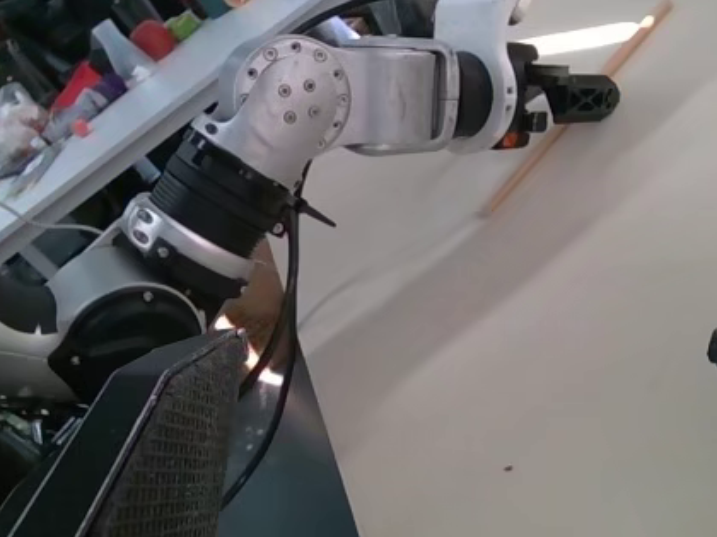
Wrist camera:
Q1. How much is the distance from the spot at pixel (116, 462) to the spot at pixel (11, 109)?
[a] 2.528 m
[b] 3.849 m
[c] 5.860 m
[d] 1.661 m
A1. d

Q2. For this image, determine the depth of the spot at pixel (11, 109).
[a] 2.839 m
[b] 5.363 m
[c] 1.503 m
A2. c

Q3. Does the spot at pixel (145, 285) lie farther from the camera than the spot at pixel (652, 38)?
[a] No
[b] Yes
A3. a

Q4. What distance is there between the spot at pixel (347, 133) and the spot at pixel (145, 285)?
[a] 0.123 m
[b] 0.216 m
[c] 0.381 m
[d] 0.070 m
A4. a

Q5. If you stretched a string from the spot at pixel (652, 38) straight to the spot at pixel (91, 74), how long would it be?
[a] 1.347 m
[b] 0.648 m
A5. a

